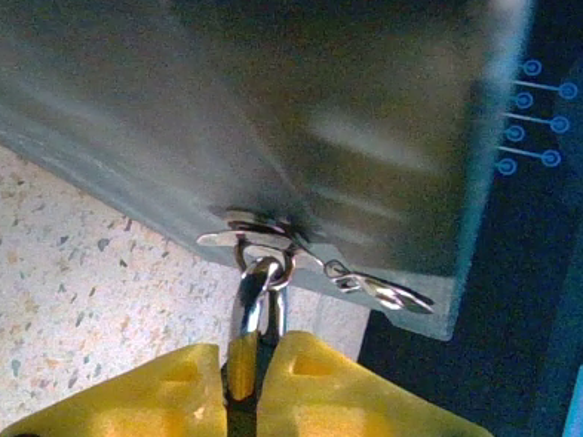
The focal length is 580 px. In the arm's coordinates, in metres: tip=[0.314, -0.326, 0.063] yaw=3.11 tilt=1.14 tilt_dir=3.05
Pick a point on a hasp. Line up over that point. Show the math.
Hasp: at (264, 234)
Spot straight below the gripper: (8, 282)
Gap right in the picture ≈ 0.016 m
Gap up in the picture ≈ 0.015 m
Picture right, in the arm's axes = (cos(yaw), sin(yaw)) = (cos(3.11), sin(3.11)) = (-1.000, 0.032)
Picture up, in the arm's axes = (-sin(yaw), cos(yaw)) = (-0.032, -1.000)
Move = gap right × picture right + gap up × picture up = 0.016 × (-1.000, 0.032) + 0.015 × (-0.032, -1.000) = (-0.016, -0.014) m
Target = tip + move = (0.314, -0.326) + (-0.016, -0.014) = (0.298, -0.340) m
Length of the move = √((-0.016)² + (-0.014)²) = 0.021 m
Already lined up (within 0.02 m)? 0.021 ≥ 0.02, so no
